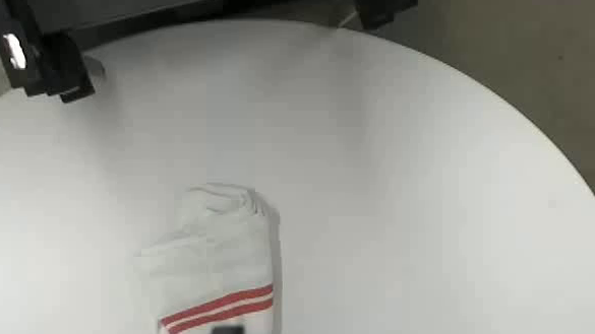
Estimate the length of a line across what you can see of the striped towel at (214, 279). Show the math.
Physical size ≈ 14.3 cm
Endpoints: (139, 279), (281, 279)
Size in the image = 281 - 139 = 142 px
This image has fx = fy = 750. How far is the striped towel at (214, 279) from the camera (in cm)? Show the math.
Distance from the camera = focal length × physical size / size in the image = 750 × 14.3 / 142 = 75.5 cm
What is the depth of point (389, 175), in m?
0.76
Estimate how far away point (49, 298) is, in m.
0.77
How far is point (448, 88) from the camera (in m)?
0.75
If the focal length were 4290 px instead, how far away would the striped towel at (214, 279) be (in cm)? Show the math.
Distance from the camera = focal length × physical size / size in the image = 4290 × 14.3 / 142 = 432.0 cm
